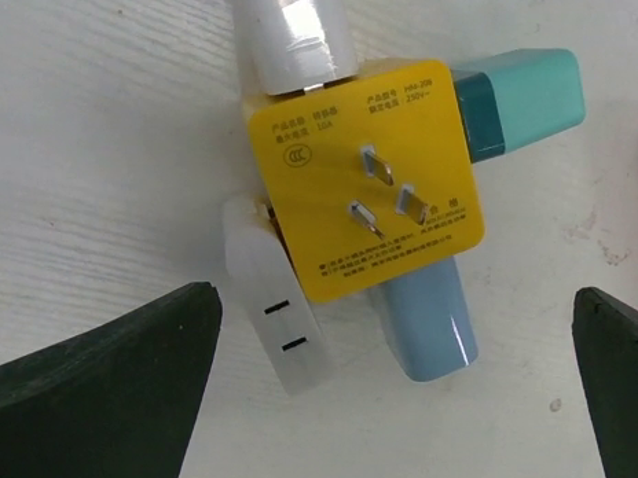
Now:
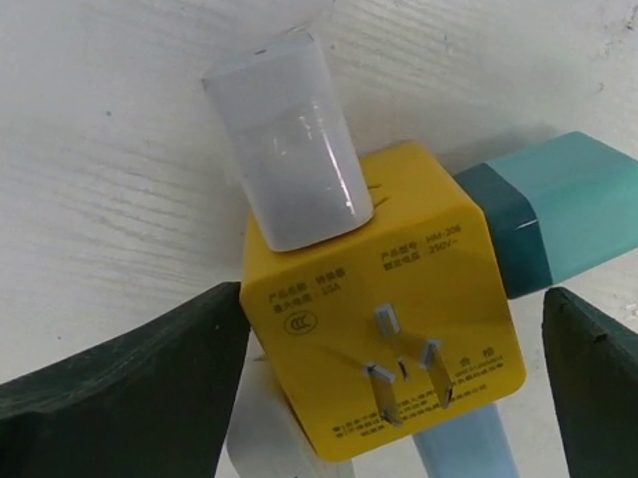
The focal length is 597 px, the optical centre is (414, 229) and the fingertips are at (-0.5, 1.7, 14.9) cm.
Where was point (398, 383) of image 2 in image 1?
[376, 225]
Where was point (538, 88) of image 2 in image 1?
[486, 25]
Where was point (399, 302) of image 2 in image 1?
[380, 144]
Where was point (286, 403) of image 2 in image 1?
[279, 234]
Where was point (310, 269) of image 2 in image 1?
[308, 105]
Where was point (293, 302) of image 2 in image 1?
[292, 135]
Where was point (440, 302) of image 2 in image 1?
[414, 150]
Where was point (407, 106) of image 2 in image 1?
[378, 28]
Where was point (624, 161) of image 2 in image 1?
[562, 51]
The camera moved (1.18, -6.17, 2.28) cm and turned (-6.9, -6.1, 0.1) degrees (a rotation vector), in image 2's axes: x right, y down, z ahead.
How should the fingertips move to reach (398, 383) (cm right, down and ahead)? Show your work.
In image 1: (376, 225)
Lens distortion: small
Without the rotation = (376, 225) rotated by (6.9, 6.1, -0.1) degrees = (440, 153)
Shift in y = 153 - 383 = -230 px
Pixels from centre = 153 - 229 = -76 px
Depth = (focal length · move down - pixels from centre · move ahead) / shift = (597 · (-6.17) - (-76) · 2.28) / (-230) = (-3683.49 - (-173.28)) / (-230) = -3510.21 / (-230) = 15.3 cm
Right of the camera = (x - centre x) · depth / focal length = (398 - 414) · 15.3 / 597 = -0.4 cm
Down from the camera = (y - centre y) · depth / focal length = (383 - 229) · 15.3 / 597 = 3.9 cm
From the fingertips = (right, down, depth) - fingertips = (-0.4, 3.9, 15.3) - (-0.5, 1.7, 14.9) = (0.1, 2.2, 0.4) cm
Would the fingertips close on that exact spot? maybe
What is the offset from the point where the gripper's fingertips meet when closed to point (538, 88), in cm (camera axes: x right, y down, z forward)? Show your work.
In image 1: (486, 25)
Lens distortion: small
Without the rotation = (486, 25) rotated by (6.9, 6.1, -0.1) degrees = (557, -64)
Shift in y = -64 - 88 = -152 px
Pixels from centre = -64 - 229 = -293 px
Depth = (focal length · move down - pixels from centre · move ahead) / shift = (597 · (-6.17) - (-293) · 2.28) / (-152) = (-3683.49 - (-668.04)) / (-152) = -3015.45 / (-152) = 19.8 cm
Right of the camera = (x - centre x) · depth / focal length = (538 - 414) · 19.8 / 597 = 4.1 cm
Down from the camera = (y - centre y) · depth / focal length = (88 - 229) · 19.8 / 597 = -4.7 cm
From the fingertips = (right, down, depth) - fingertips = (4.1, -4.7, 19.8) - (-0.5, 1.7, 14.9) = (4.6, -6.4, 4.9) cm
Would the fingertips close on that exact spot? no
